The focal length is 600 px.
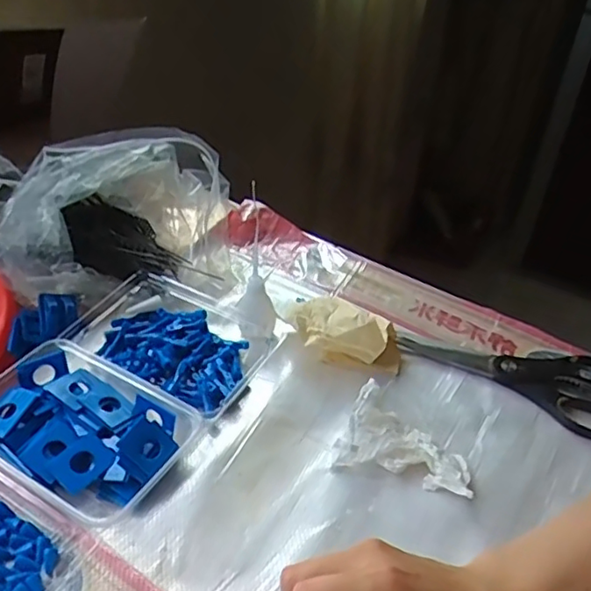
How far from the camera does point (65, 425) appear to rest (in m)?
0.468

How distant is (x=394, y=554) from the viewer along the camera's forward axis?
0.344 metres

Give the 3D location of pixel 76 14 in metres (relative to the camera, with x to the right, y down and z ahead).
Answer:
(-0.325, -0.417, 0.893)

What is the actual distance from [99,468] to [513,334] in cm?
41.5

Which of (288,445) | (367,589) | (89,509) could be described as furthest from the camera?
(288,445)

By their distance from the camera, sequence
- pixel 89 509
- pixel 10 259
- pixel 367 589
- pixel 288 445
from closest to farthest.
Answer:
pixel 367 589 → pixel 89 509 → pixel 288 445 → pixel 10 259

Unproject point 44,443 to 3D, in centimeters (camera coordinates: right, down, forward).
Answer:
(-19.0, 11.2, 45.4)

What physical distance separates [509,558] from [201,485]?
0.731 feet

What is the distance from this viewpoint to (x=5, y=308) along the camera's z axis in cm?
55.5

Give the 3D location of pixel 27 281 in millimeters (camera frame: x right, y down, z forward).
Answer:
(-262, -13, 587)

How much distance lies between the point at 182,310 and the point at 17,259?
0.552 feet

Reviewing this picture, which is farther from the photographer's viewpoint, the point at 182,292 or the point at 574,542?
the point at 182,292

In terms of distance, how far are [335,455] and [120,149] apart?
0.387m

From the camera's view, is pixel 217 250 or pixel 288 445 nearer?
pixel 288 445

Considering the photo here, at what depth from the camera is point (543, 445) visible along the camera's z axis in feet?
1.650

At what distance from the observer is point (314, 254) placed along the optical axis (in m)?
0.684

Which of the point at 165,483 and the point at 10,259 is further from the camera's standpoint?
the point at 10,259

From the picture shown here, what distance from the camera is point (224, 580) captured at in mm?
405

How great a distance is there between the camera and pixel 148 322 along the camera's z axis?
578 millimetres

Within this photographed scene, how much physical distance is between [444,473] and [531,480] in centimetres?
8.1

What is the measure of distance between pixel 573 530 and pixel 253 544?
217 millimetres

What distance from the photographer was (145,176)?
26.34 inches

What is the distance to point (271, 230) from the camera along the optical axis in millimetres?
717
